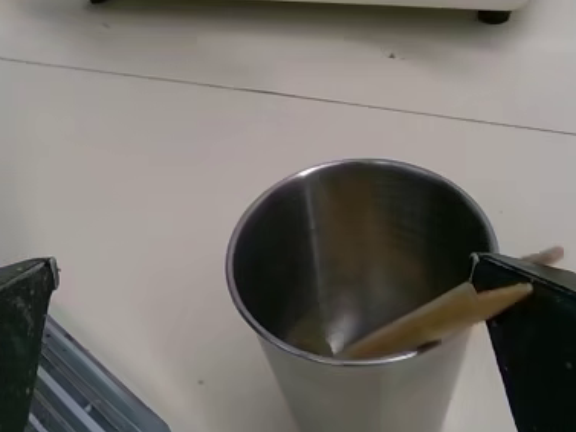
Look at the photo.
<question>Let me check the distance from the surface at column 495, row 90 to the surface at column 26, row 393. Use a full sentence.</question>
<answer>From the surface at column 495, row 90 to the surface at column 26, row 393 it is 29.6 cm.</answer>
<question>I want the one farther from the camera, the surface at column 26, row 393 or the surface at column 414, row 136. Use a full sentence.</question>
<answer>Checking the surface at column 26, row 393 against the surface at column 414, row 136, the farther from the camera turns out to be the surface at column 414, row 136.</answer>
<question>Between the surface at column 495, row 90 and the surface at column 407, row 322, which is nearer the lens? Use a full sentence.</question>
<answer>Between the surface at column 407, row 322 and the surface at column 495, row 90, the one more in the foreground is the surface at column 407, row 322.</answer>
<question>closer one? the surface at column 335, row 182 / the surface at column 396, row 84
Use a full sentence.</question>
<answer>Between the surface at column 335, row 182 and the surface at column 396, row 84, the one closer to the camera is the surface at column 335, row 182.</answer>
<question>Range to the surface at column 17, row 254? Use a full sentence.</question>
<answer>The surface at column 17, row 254 is at a depth of 29.2 cm.</answer>
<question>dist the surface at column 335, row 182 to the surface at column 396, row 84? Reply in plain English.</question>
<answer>Straight-line distance, the surface at column 335, row 182 to the surface at column 396, row 84: 17.7 cm.</answer>
